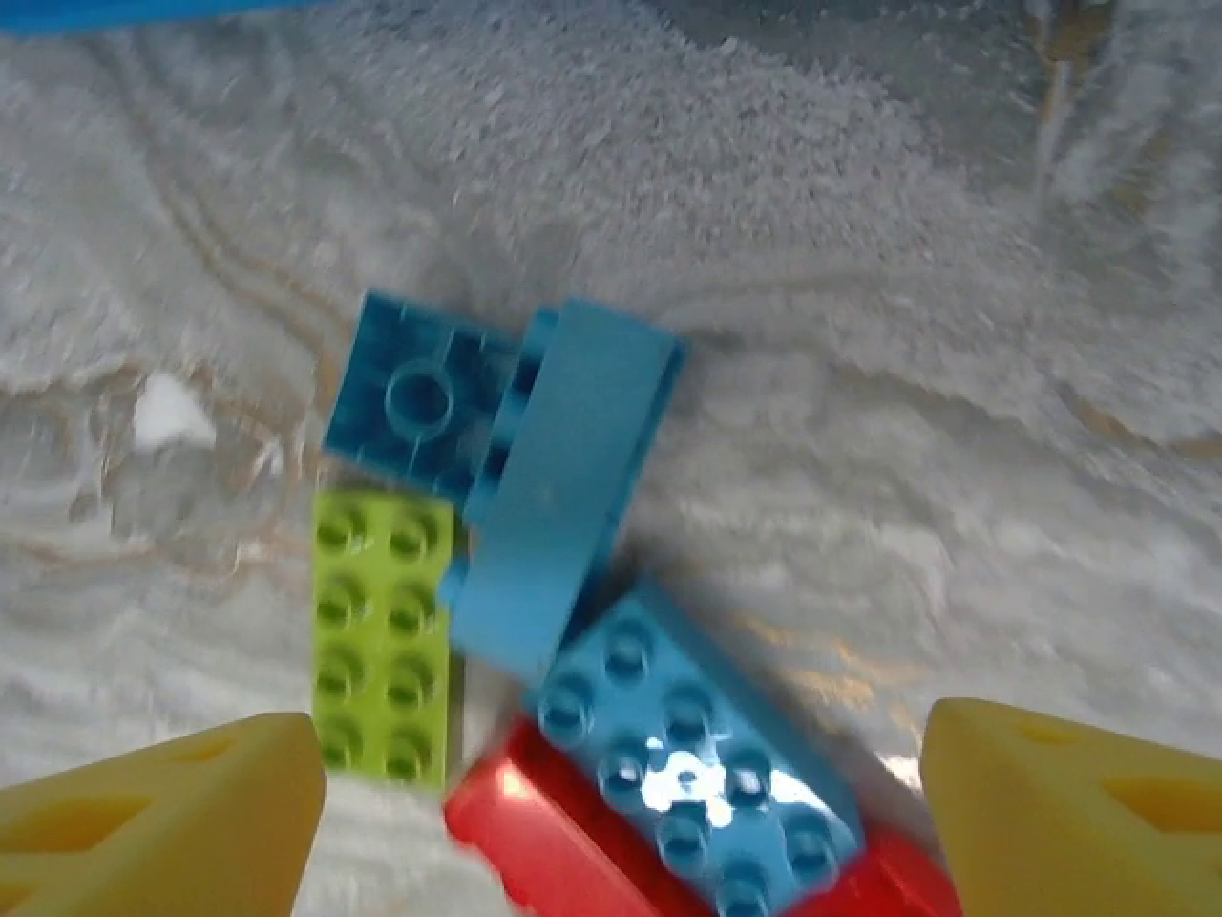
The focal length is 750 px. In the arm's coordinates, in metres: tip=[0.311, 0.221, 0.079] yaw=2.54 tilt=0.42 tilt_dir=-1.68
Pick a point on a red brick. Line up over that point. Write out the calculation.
Red brick: pixel (545, 860)
Going straight down, the gripper lands at: (670, 634)
Error right in the image ≈ -0.021 m
Error up in the image ≈ -0.040 m
Image right, in the arm's axes = (cos(yaw), sin(yaw)) = (cos(2.54), sin(2.54)) = (-0.824, 0.566)
Image up, in the arm's axes = (-sin(yaw), cos(yaw)) = (-0.566, -0.824)
Move = error right * image right + error up * image up = -0.021 * (-0.824, 0.566) + (-0.040) * (-0.566, -0.824) = (0.040, 0.021) m
Goal = tip + move = (0.311, 0.221) + (0.040, 0.021) = (0.351, 0.242) m
Distance to move = sqrt(0.040^2 + 0.021^2) = 0.045 m
Lined up already (within 0.02 m)? 0.045 >= 0.02, so no
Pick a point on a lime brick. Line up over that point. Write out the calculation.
Lime brick: pixel (382, 631)
Going straight down, the gripper lands at: (670, 634)
Error right in the image ≈ -0.061 m
Error up in the image ≈ -0.004 m
Image right, in the arm's axes = (cos(yaw), sin(yaw)) = (cos(2.54), sin(2.54)) = (-0.824, 0.566)
Image up, in the arm's axes = (-sin(yaw), cos(yaw)) = (-0.566, -0.824)
Move = error right * image right + error up * image up = -0.061 * (-0.824, 0.566) + (-0.004) * (-0.566, -0.824) = (0.053, -0.031) m
Goal = tip + move = (0.311, 0.221) + (0.053, -0.031) = (0.364, 0.190) m
Distance to move = sqrt(0.053^2 + (-0.031)^2) = 0.061 m
Lined up already (within 0.02 m)? 0.061 >= 0.02, so no
